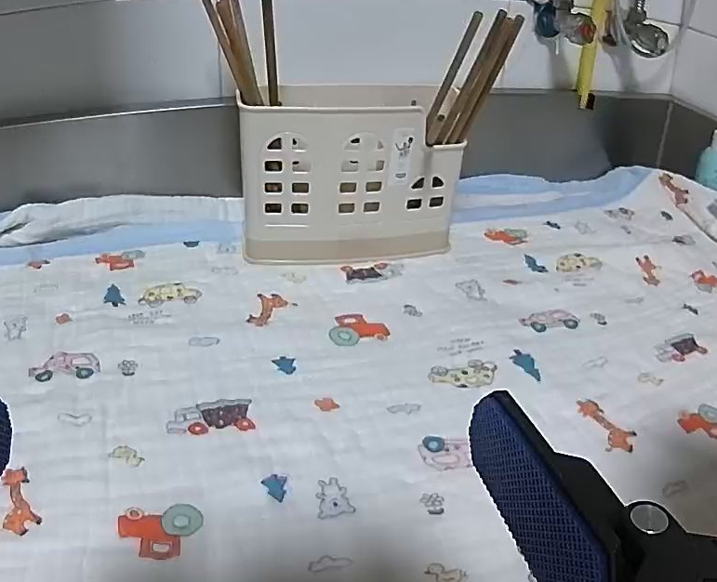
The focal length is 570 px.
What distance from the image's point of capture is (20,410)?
1.055ft

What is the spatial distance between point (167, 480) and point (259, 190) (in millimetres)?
251

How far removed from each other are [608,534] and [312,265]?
440mm

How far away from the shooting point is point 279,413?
0.357m

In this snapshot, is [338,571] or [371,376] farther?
[371,376]

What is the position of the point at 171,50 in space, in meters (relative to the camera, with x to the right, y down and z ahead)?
(-0.174, -0.231, 0.493)

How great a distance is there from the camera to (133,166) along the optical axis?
513 millimetres

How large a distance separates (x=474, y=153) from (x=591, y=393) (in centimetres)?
34.7

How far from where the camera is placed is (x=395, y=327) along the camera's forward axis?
439 mm

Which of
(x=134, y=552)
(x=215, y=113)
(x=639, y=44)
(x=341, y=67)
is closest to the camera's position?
(x=134, y=552)

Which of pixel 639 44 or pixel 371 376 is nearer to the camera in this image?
pixel 371 376

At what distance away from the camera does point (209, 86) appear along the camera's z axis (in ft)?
1.729

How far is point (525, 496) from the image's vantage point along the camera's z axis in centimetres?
9.6

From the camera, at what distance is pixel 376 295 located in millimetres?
471

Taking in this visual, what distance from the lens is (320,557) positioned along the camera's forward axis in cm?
27.5

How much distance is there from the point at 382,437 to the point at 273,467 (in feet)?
0.232

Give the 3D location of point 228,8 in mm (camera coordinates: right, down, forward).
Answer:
(-101, -234, 425)

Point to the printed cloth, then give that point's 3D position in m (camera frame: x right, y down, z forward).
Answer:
(234,377), at (-0.082, 0.059, 0.378)
